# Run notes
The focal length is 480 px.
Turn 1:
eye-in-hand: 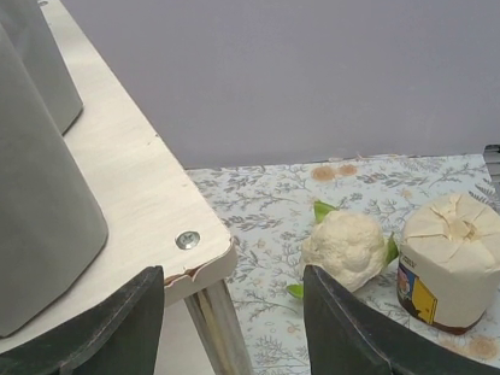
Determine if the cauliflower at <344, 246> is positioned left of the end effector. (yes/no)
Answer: no
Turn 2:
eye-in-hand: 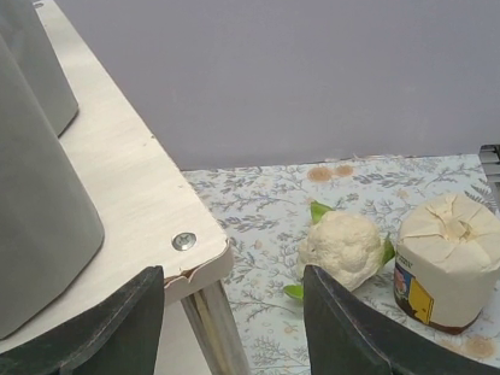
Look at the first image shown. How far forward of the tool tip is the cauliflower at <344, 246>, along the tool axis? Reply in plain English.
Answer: Ignoring sideways offset, the cauliflower at <344, 246> is ahead of the fingertips along the approach axis by 252 millimeters.
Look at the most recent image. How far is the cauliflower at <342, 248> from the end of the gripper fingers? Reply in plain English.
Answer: The straight-line distance between the gripper tips and the cauliflower at <342, 248> is 429 millimeters.
